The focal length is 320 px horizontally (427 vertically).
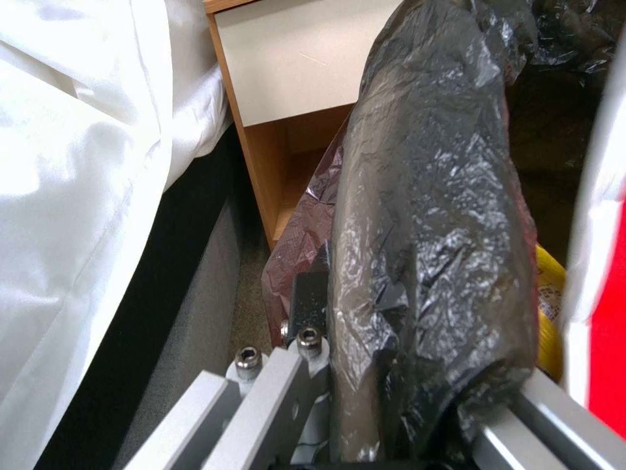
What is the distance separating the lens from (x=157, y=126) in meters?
0.273

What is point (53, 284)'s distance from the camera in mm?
214

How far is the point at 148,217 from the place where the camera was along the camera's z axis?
26.6 cm

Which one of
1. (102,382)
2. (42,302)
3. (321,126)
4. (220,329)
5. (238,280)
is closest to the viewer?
(42,302)

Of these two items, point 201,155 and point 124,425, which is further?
point 201,155

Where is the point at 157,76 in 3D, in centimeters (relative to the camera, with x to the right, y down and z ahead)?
(-13.0, -10.3, 26.7)

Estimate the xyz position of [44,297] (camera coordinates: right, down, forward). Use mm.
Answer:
(-178, 30, 209)

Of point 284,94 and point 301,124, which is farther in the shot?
point 301,124

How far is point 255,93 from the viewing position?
18.36 inches

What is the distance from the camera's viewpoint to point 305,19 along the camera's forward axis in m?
0.394

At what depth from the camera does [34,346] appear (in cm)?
20.4

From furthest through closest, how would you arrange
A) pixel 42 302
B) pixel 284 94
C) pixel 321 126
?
pixel 321 126
pixel 284 94
pixel 42 302

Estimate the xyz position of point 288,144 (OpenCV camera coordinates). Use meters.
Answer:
(-0.060, -0.183, 0.833)

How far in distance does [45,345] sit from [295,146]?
715 mm

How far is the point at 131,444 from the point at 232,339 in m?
0.279

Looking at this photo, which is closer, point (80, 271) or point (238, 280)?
point (80, 271)

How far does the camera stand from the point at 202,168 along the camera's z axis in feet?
1.630

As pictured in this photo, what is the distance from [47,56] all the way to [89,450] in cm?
25.8

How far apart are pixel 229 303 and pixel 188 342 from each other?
177 mm

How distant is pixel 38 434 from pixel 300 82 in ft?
1.285

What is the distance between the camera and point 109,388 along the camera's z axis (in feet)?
1.045

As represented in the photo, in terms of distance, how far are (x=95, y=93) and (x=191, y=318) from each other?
283 millimetres

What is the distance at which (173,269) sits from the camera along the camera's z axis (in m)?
0.427
